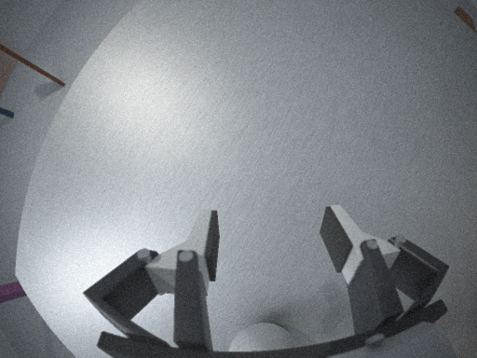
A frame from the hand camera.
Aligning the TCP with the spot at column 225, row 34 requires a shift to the left.
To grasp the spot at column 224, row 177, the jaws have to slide left.
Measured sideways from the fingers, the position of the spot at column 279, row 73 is 3.1 cm right.
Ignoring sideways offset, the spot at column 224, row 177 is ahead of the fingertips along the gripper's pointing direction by 11.5 cm.
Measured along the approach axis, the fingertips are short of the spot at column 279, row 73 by 17.3 cm.
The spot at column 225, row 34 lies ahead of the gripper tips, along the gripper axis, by 22.0 cm.
